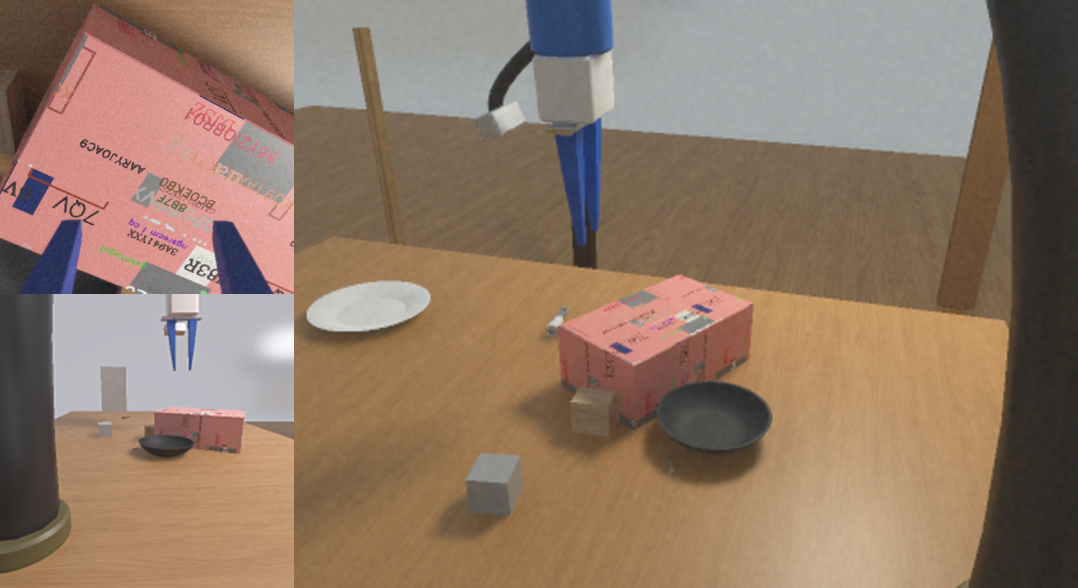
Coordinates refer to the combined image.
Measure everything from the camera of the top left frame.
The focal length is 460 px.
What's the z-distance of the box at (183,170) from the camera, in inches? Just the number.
8.9
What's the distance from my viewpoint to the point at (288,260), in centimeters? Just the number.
25.5
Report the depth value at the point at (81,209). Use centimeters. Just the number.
23.2
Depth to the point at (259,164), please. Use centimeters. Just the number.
22.6
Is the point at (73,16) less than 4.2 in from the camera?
no
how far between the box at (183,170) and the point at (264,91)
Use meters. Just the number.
0.098
